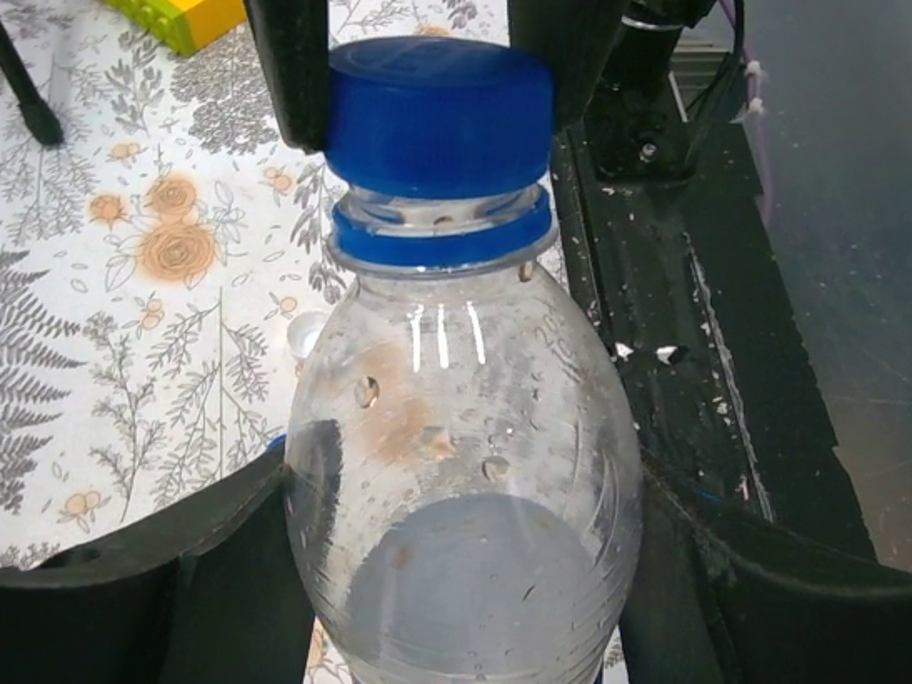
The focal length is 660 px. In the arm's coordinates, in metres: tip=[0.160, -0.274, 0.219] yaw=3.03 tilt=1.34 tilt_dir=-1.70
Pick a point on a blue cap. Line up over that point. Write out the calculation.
Blue cap: at (437, 117)
Going straight down, the gripper lands at: (467, 440)
Error right in the image ~ -0.009 m
Error up in the image ~ 0.006 m
Image right, in the arm's axes = (cos(yaw), sin(yaw)) = (cos(3.03), sin(3.03)) = (-0.994, 0.111)
Image up, in the arm's axes = (-sin(yaw), cos(yaw)) = (-0.111, -0.994)
Move = error right * image right + error up * image up = -0.009 * (-0.994, 0.111) + 0.006 * (-0.111, -0.994) = (0.008, -0.007) m
Goal = tip + move = (0.160, -0.274) + (0.008, -0.007) = (0.168, -0.281) m
Distance to move = sqrt(0.008**2 + (-0.007)**2) = 0.011 m
Already lined up (within 0.02 m)? 0.011 < 0.02, so yes
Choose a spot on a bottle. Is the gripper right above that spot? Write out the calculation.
Bottle: at (466, 504)
Going straight down, the gripper lands at: (467, 440)
Error right in the image ~ -0.003 m
Error up in the image ~ -0.028 m
Image right, in the arm's axes = (cos(yaw), sin(yaw)) = (cos(3.03), sin(3.03)) = (-0.994, 0.111)
Image up, in the arm's axes = (-sin(yaw), cos(yaw)) = (-0.111, -0.994)
Move = error right * image right + error up * image up = -0.003 * (-0.994, 0.111) + (-0.028) * (-0.111, -0.994) = (0.006, 0.027) m
Goal = tip + move = (0.160, -0.274) + (0.006, 0.027) = (0.166, -0.247) m
Distance to move = sqrt(0.006**2 + 0.027**2) = 0.028 m
Lined up (within 0.02 m)? 0.028 >= 0.02, so no
